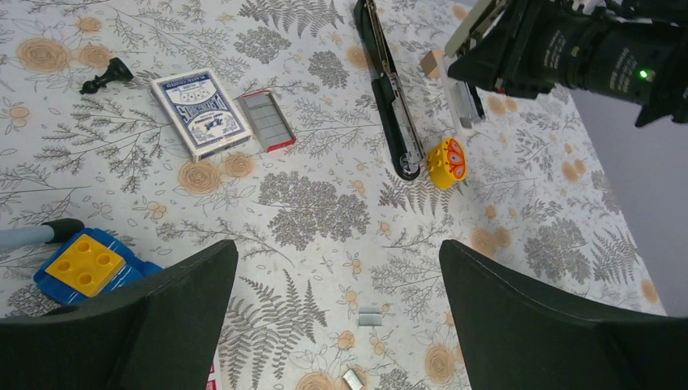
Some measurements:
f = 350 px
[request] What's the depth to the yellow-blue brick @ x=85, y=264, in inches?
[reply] 9.4 inches.
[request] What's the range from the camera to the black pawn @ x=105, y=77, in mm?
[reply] 333 millimetres.
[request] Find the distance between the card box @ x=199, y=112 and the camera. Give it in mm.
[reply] 352 millimetres.
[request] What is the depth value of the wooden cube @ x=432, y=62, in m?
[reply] 0.534 metres.
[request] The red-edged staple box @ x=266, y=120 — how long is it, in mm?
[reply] 72 millimetres.
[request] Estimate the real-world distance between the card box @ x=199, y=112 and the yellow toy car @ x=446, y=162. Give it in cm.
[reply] 30.1 centimetres.
